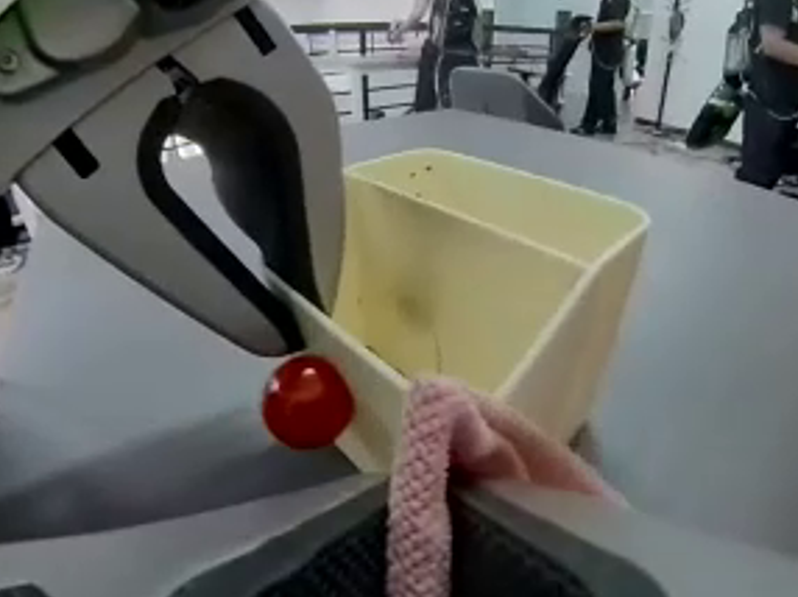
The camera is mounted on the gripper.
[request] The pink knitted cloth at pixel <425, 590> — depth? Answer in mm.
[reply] 76 mm.
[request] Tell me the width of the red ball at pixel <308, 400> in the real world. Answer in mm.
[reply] 29 mm.
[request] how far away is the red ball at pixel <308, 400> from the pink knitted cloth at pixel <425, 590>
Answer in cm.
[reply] 6 cm.
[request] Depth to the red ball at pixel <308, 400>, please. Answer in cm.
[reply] 12 cm.
